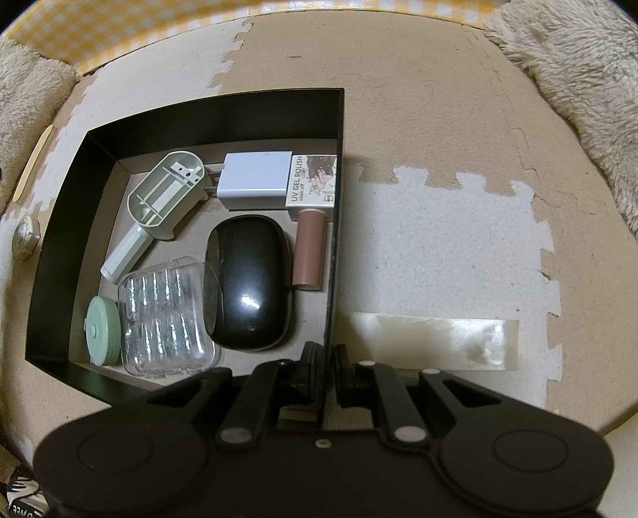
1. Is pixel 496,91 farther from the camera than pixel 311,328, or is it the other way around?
Pixel 496,91.
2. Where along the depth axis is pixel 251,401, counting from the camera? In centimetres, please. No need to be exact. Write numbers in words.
Seven centimetres.
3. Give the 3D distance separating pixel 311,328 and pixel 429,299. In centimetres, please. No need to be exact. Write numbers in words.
Seven centimetres.
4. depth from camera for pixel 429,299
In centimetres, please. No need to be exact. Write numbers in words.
Seventeen centimetres.
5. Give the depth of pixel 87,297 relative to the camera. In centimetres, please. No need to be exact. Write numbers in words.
Seventeen centimetres.
